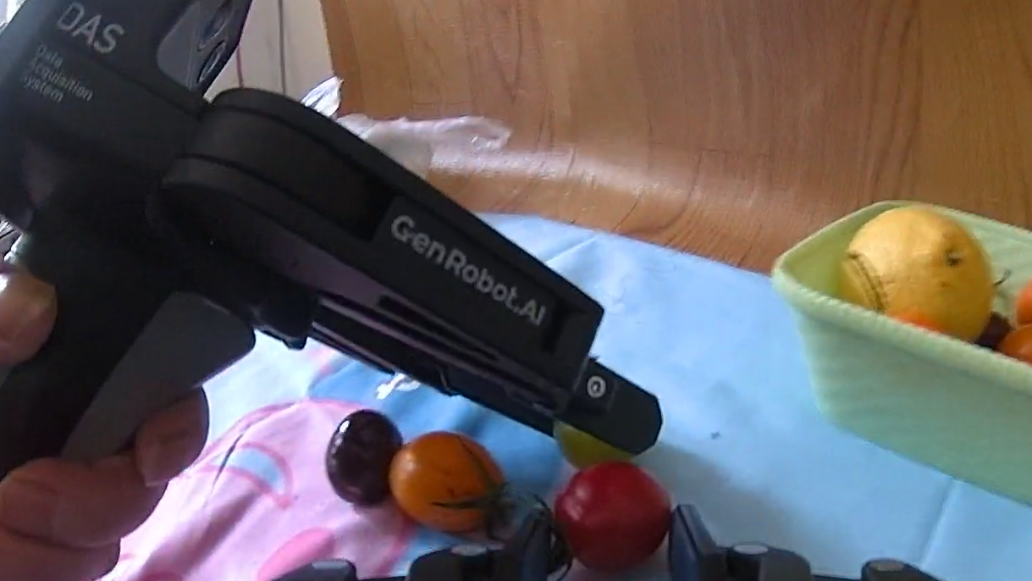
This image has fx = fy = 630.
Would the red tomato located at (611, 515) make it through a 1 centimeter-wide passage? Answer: no
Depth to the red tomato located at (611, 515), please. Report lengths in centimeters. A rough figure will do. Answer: 14 centimeters
